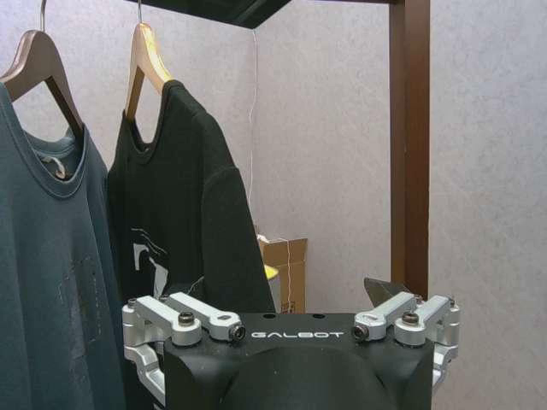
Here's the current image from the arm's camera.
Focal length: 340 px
Query: Measure the spot at pixel (238, 61) to the spot at pixel (102, 44), straight line. Give it in cm. Answer in JSON.
Result: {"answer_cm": 48.0}
Query: whats closer to the camera the spot at pixel (186, 38) or the spot at pixel (443, 208)
Answer in JSON.
Result: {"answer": "spot at pixel (443, 208)"}
Query: I need the actual distance from the spot at pixel (186, 38) to the spot at pixel (443, 208), not the on-screen one. Give it in cm. Answer in JSON.
Result: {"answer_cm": 105.7}
Query: Distance of the spot at pixel (238, 61) from the lens (cm)? Answer in JSON.
Result: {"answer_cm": 130.7}
Query: What is the distance between the camera and the spot at pixel (102, 44) (cm)? Answer in JSON.
Result: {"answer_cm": 109.3}
